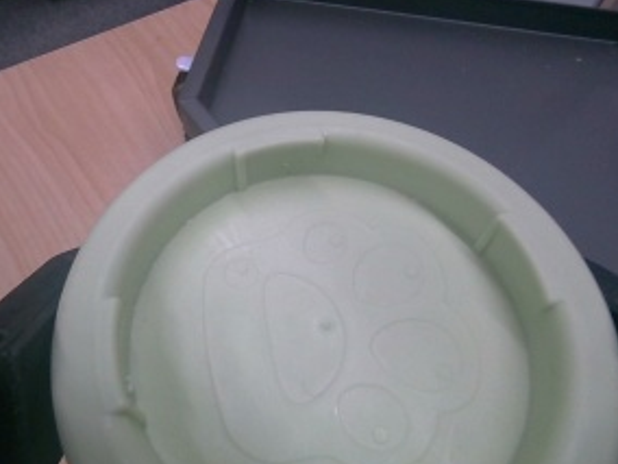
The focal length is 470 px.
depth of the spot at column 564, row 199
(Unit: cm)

Approximately 23cm.

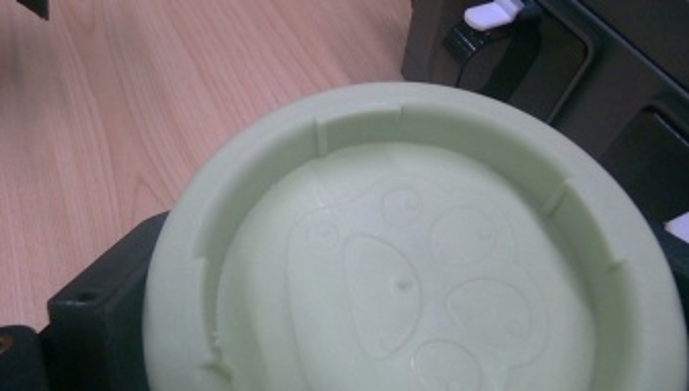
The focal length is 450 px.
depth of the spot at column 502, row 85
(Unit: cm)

Approximately 21cm.

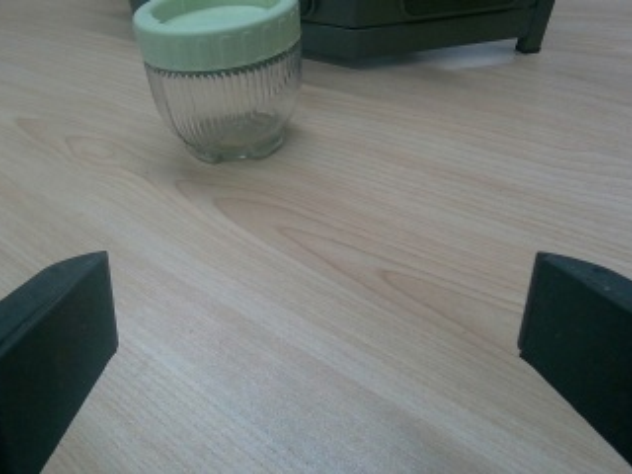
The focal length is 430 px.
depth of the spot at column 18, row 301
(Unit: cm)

Approximately 7cm.

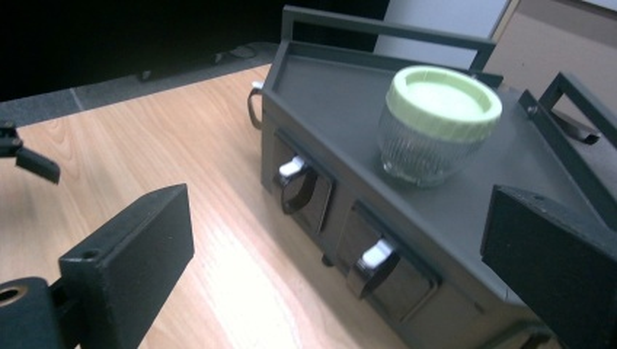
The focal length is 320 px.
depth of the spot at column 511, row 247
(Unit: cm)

Approximately 8cm.

